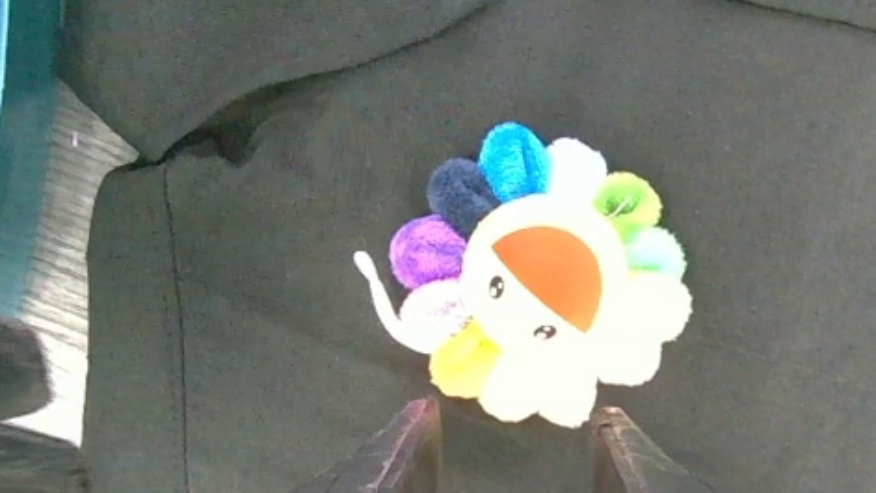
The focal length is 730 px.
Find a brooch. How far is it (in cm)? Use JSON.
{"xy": [534, 274], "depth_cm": 17.2}
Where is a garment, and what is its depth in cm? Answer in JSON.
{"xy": [858, 268], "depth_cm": 18.5}
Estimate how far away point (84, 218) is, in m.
0.20
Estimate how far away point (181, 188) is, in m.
0.18
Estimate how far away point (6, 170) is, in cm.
18.0
